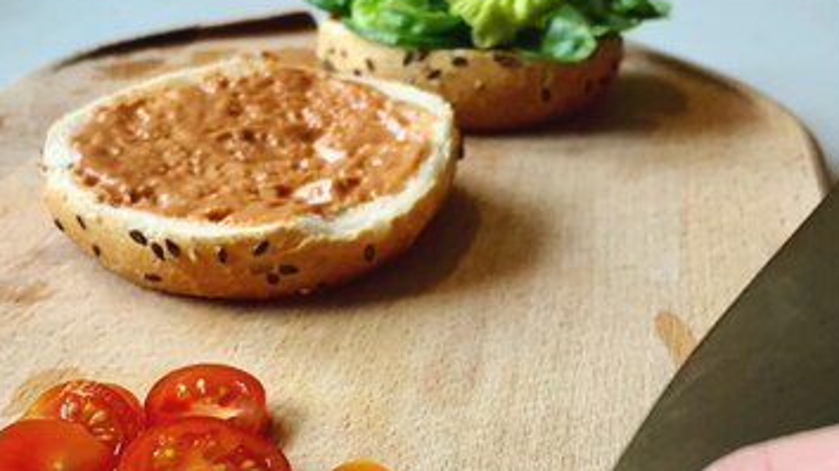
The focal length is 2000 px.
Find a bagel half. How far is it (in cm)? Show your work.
Location: (238, 173)
Edges: (48, 188), (456, 164)
Apparent size = sqrt((456 - 48)^2 + (188 - 164)^2) = 409 px
Actual size: about 10.4 cm
Distance from the camera = focal length * actual size / apparent size = 2000 * 10.4 / 409 = 50.9 cm
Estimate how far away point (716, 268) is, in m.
0.502
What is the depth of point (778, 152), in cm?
55.7
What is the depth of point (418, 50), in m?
0.574
